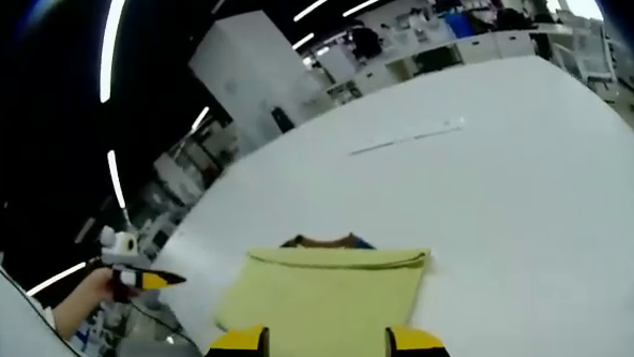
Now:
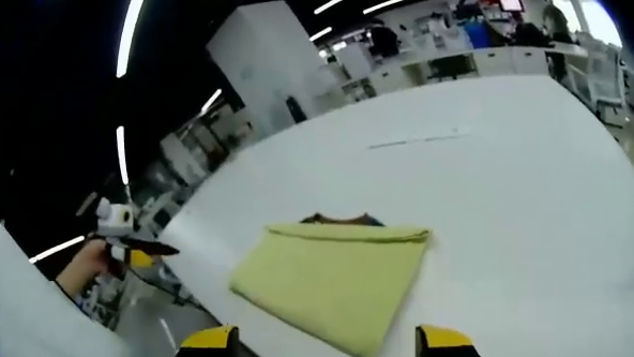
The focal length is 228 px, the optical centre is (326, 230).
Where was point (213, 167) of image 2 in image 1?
[208, 185]
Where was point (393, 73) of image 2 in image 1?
[377, 72]
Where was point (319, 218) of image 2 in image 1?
[302, 240]
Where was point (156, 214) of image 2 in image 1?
[155, 236]
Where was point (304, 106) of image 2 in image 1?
[291, 115]
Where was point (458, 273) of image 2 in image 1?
[464, 305]
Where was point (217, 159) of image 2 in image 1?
[213, 176]
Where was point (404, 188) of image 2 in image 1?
[394, 198]
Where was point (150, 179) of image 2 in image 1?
[147, 201]
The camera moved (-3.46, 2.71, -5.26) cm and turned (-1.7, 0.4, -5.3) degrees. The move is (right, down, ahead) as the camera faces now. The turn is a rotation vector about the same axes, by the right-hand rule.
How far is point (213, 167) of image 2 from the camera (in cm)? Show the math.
Match in image 1: (208, 185)
Lens distortion: too large to triangulate
Depth by eye ≈ 504.3 cm
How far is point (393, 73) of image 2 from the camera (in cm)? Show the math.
Match in image 1: (377, 72)
Lens distortion: too large to triangulate
Depth by eye ≈ 186.8 cm
